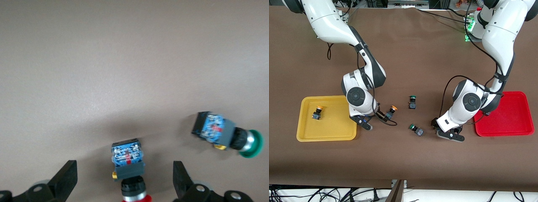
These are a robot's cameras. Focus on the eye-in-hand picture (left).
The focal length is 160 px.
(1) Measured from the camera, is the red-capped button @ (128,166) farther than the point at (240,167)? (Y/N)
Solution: N
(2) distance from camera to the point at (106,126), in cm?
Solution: 21.6 cm
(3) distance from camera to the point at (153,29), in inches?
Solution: 9.1 in
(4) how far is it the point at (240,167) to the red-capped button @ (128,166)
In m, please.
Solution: 0.167 m
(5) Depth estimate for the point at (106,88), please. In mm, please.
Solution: 219 mm
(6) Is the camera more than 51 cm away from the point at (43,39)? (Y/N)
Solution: N
